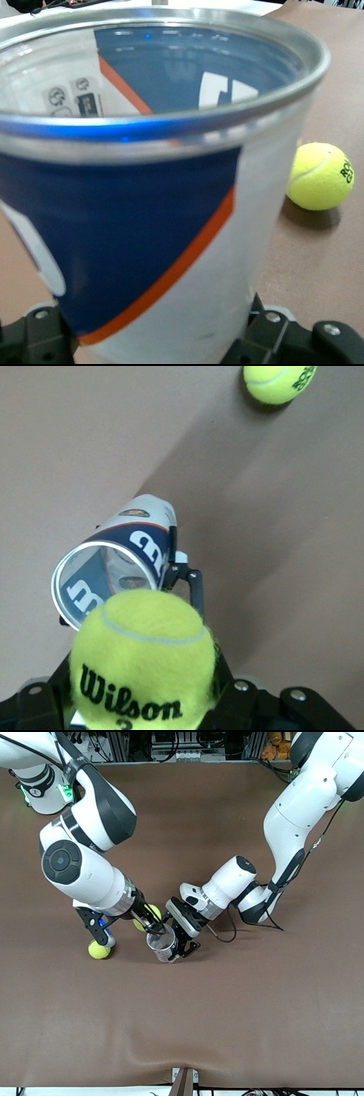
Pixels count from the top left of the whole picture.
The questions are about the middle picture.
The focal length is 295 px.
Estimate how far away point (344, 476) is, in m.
0.348
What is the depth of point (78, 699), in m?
0.113
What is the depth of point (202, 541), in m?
0.397
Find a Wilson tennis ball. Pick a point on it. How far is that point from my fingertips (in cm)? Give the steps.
Where the fingertips would meet: pixel (146, 655), depth ≈ 16.4 cm
Wilson tennis ball: pixel (142, 657), depth ≈ 10.9 cm
Forward = object depth - fingertip depth = 10.9 - 16.4 = -5.5 cm
Right of the fingertips ≈ 0.2 cm
Down from the fingertips ≈ -2.0 cm
Distance = √(forward² + right² + down²) = √((-5.5)² + 0.2² + (-2.0)²) = 5.9 cm
